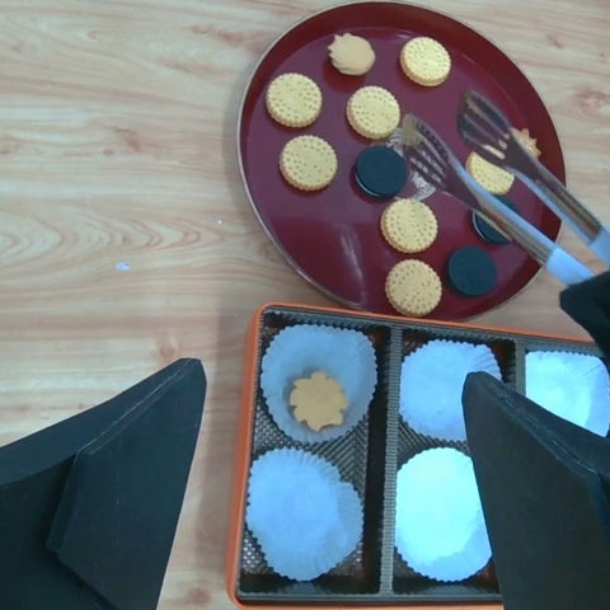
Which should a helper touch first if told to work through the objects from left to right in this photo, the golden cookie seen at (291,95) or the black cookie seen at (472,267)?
The golden cookie
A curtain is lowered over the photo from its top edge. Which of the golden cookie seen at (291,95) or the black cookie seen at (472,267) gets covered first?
The golden cookie
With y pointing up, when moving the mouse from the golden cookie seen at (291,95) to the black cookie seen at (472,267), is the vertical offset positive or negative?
Negative
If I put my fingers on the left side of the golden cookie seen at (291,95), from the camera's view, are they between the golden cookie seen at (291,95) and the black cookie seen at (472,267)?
No
